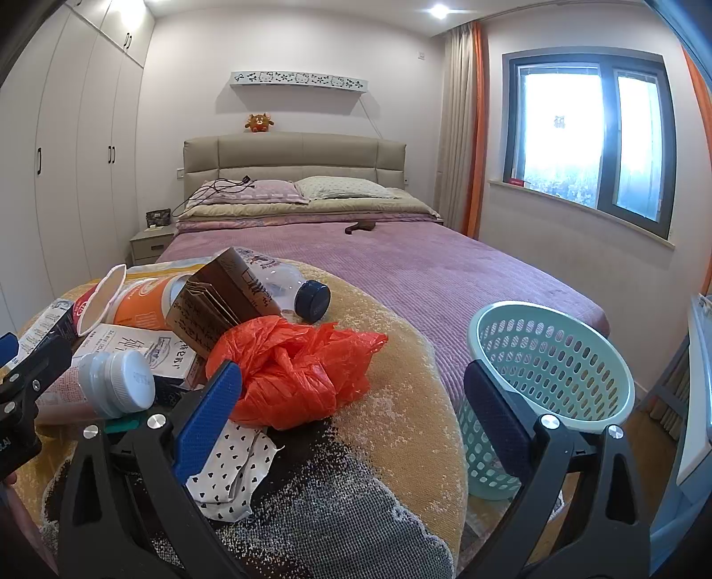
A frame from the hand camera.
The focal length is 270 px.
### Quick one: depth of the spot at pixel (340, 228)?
150.9 centimeters

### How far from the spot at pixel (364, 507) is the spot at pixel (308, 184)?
183.4 centimeters

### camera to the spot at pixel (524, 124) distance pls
168.5 centimeters

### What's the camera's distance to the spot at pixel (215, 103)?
166.2 centimeters

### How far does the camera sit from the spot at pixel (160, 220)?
183.2 centimeters

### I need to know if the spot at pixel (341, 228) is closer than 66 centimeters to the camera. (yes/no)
no

